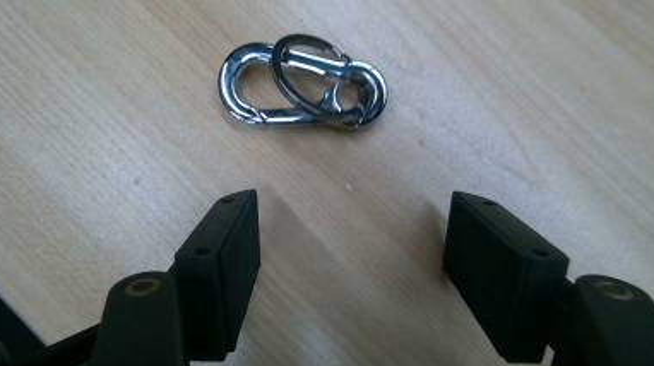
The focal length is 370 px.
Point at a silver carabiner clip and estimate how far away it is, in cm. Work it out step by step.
Position in the image: (307, 113)
Edge pixels: (219, 78), (384, 82)
Apparent size = sqrt((384 - 219)^2 + (82 - 78)^2) = 165 px
Real size: about 4.8 cm
Depth = focal length * real size / apparent size = 370 * 4.8 / 165 = 10.8 cm
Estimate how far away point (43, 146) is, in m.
0.112
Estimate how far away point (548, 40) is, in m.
0.113
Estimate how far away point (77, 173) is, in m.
0.111
